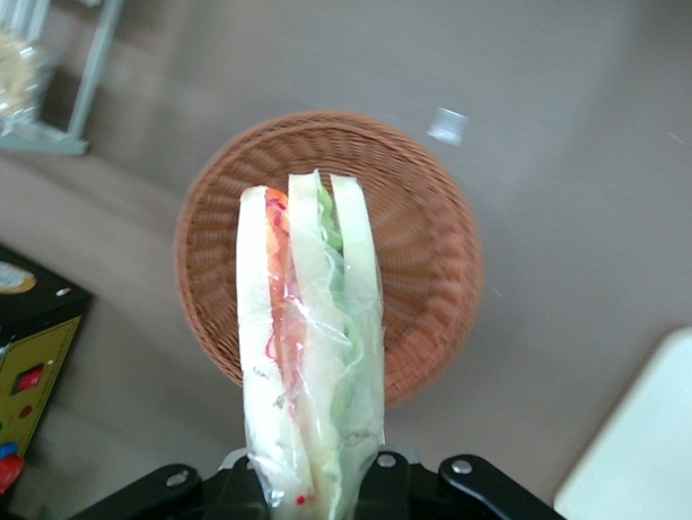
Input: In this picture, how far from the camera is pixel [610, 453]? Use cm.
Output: 46.4 centimetres
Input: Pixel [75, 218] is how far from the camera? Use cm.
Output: 49.4 centimetres
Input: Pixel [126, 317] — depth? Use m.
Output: 0.506 metres
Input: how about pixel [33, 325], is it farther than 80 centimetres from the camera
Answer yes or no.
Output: no
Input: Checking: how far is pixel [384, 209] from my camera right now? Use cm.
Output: 44.1 centimetres
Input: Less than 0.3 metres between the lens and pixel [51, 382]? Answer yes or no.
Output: no
